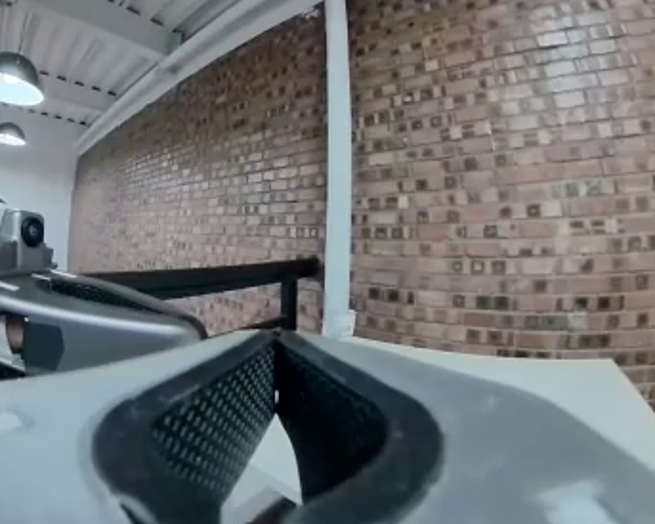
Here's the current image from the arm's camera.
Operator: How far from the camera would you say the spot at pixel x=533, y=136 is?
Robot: about 85.2 centimeters
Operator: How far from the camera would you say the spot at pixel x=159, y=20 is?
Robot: about 166.9 centimeters
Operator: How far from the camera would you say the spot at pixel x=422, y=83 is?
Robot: about 101.1 centimeters
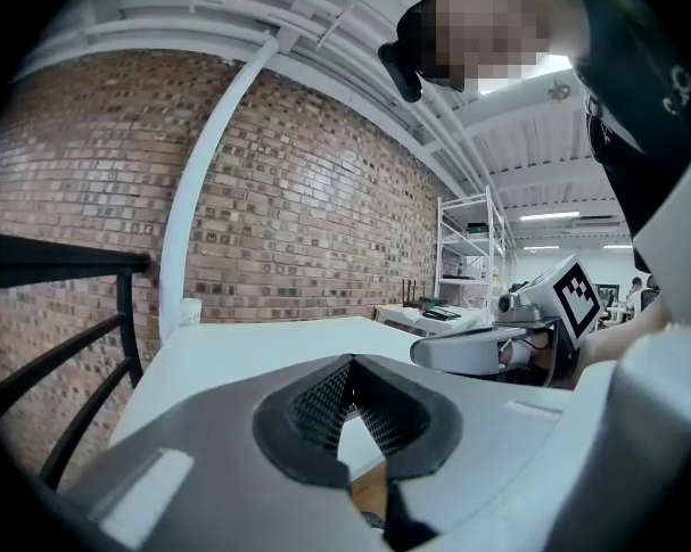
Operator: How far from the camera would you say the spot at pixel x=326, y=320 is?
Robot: about 78.2 centimeters
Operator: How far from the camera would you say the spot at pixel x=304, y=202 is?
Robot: about 96.3 centimeters
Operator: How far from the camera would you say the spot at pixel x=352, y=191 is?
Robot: about 115.8 centimeters
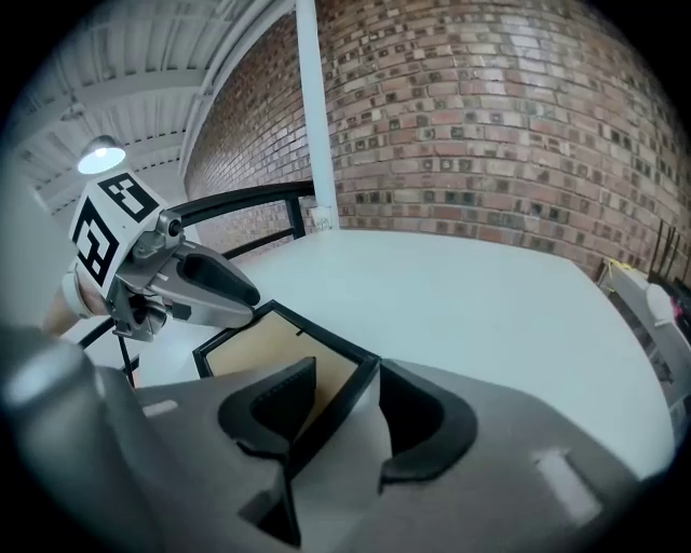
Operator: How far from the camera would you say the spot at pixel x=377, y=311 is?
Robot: about 18.6 centimeters
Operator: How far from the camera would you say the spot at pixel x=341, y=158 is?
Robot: about 68.7 centimeters
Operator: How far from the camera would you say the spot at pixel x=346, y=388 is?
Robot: about 10.4 centimeters
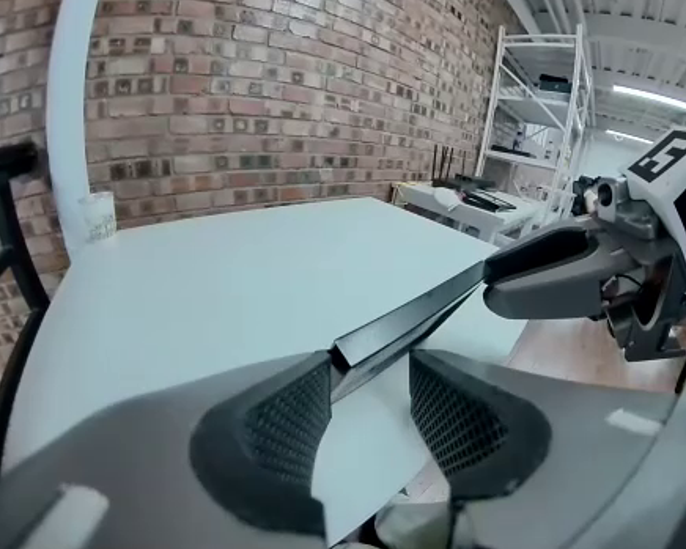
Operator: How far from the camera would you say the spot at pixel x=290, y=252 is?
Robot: about 41.0 centimeters
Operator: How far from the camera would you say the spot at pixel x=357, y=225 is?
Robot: about 55.0 centimeters
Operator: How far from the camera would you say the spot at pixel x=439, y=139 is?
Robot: about 120.5 centimeters
